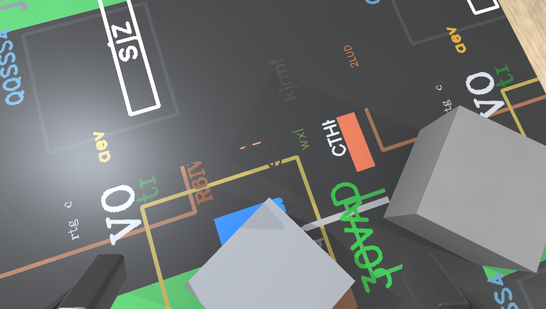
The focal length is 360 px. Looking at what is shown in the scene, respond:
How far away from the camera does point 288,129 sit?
0.761ft

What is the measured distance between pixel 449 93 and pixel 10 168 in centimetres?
28.3

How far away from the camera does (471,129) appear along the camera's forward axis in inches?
7.35

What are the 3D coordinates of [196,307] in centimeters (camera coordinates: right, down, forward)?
(-4.4, 8.8, 20.7)

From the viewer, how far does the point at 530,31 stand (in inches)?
45.25

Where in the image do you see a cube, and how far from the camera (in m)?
[270, 268], 0.161 m

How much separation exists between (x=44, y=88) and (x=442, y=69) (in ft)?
0.860

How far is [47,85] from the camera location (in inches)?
9.09

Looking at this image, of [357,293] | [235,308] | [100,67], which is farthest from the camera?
[100,67]

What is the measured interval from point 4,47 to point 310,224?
228 millimetres

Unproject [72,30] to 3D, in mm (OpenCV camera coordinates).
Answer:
(-133, -82, 240)

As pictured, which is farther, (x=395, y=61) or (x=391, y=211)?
(x=395, y=61)

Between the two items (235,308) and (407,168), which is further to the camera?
(407,168)

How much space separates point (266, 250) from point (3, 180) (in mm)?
171

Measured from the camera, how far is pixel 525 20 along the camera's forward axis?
1157 millimetres

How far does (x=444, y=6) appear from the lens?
0.256m

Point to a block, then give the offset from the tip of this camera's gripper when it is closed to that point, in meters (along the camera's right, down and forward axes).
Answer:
[475, 191], offset (0.104, -0.024, 0.043)

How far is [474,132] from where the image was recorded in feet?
0.612

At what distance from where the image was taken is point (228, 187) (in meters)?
0.222
